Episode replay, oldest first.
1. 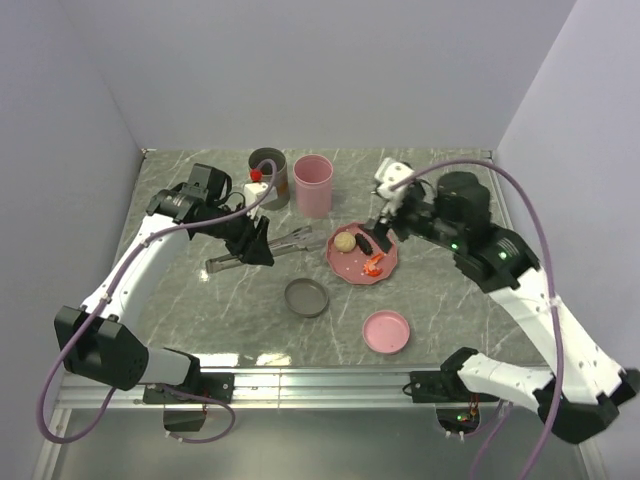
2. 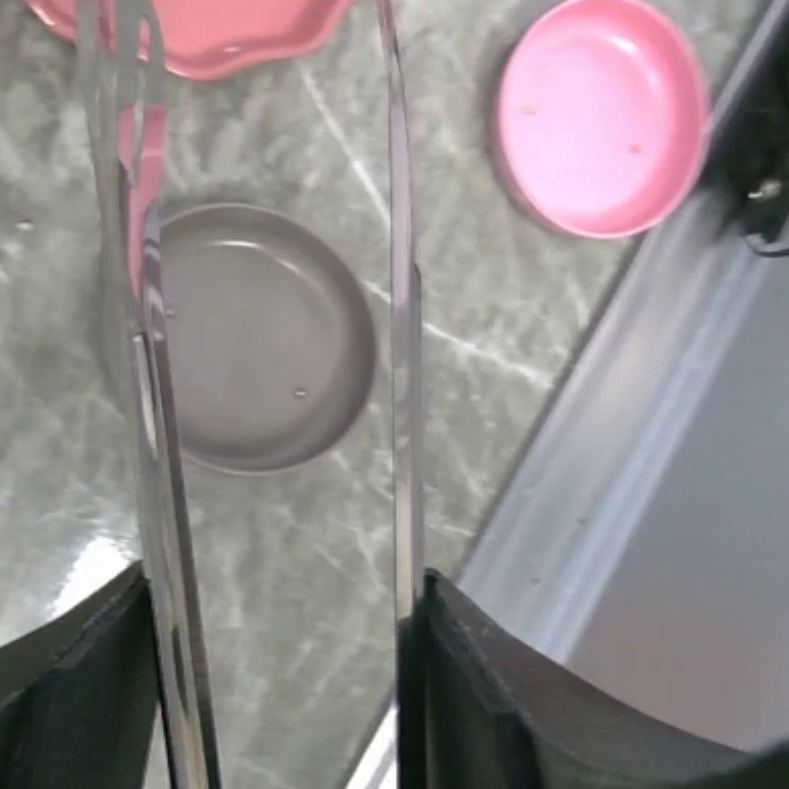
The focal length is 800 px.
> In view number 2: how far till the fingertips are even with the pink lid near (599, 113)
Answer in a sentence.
The approach depth from the fingertips to the pink lid near (599, 113) is about 0.326m.
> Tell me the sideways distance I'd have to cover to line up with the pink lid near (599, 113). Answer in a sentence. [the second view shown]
I need to move sideways to line up with the pink lid near (599, 113), and the move is 0.145m right.
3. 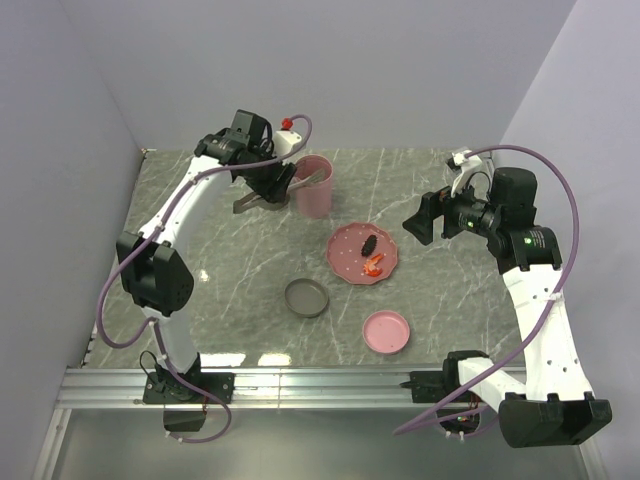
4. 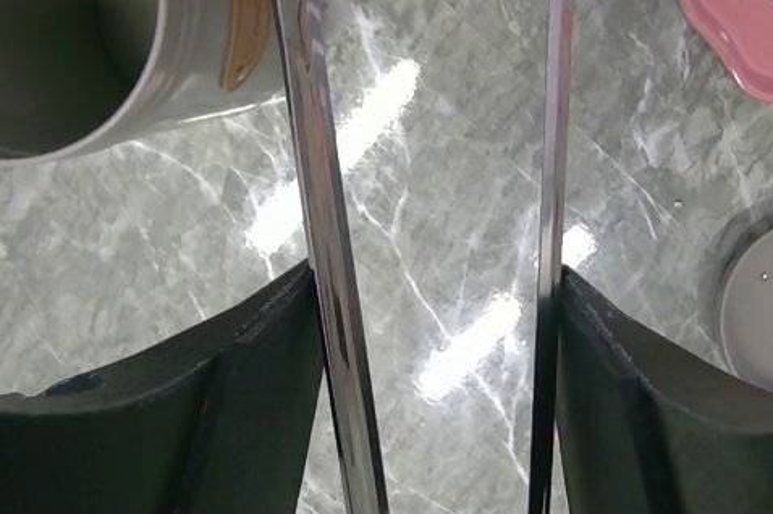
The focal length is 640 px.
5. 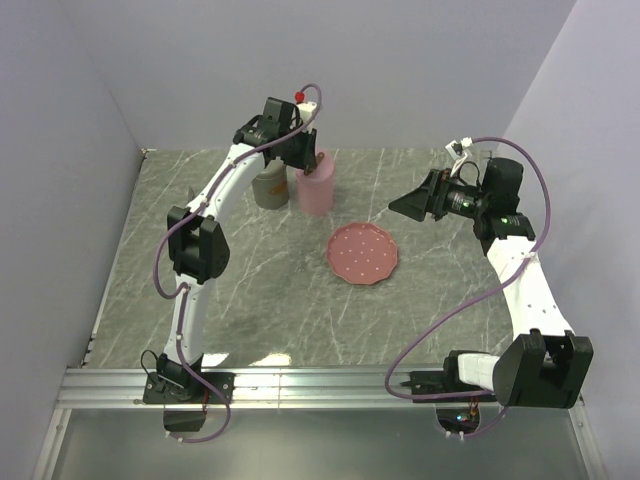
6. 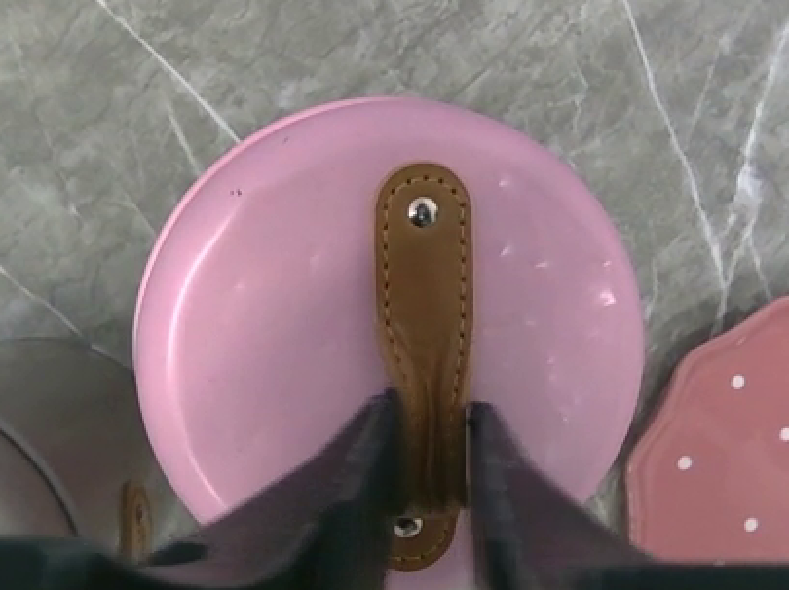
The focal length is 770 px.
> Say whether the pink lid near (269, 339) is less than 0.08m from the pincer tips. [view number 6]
Yes.
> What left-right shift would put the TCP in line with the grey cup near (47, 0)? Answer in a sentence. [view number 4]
The arm's lateral step to align the jaws with the grey cup near (47, 0) is 0.176m left.
